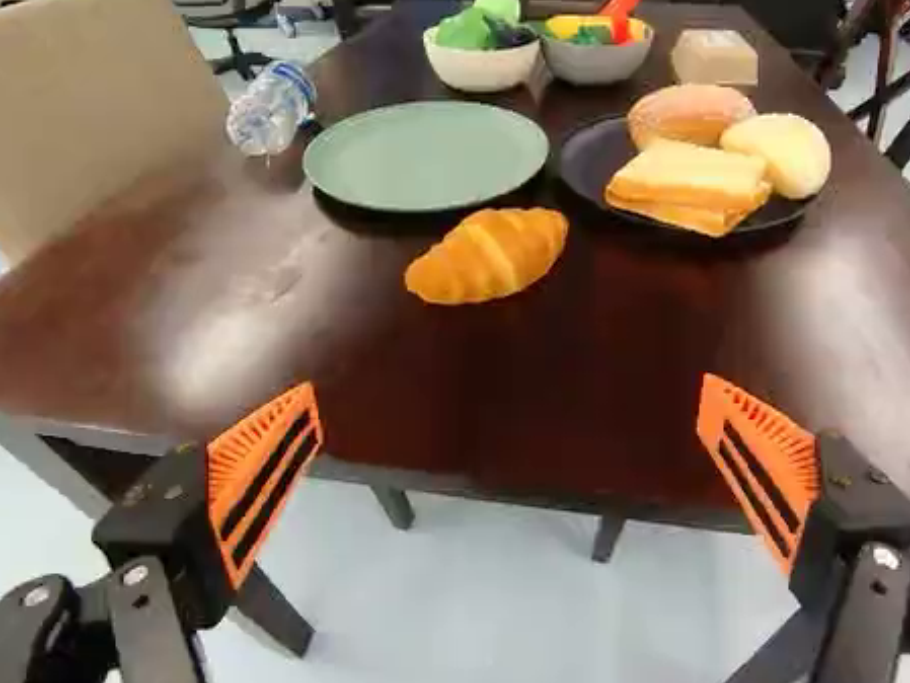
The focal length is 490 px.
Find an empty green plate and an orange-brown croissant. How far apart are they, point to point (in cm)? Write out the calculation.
Empty green plate: pixel (426, 155), depth ≈ 53.2 cm
Orange-brown croissant: pixel (487, 258), depth ≈ 34.3 cm
Offset across the image ≈ 14.8 cm
Depth offset = 53.2 − 34.3 = 18.9 cm
Straight-line distance = √(offset across the image² + depth offset²) = √(14.8² + 18.9²) = 24.0 cm
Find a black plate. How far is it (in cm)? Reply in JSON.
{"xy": [592, 161], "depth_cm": 51.3}
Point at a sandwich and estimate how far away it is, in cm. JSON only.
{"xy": [684, 187], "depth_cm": 38.8}
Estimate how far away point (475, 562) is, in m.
0.871
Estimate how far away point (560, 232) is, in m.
0.387
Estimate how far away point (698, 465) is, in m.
0.259
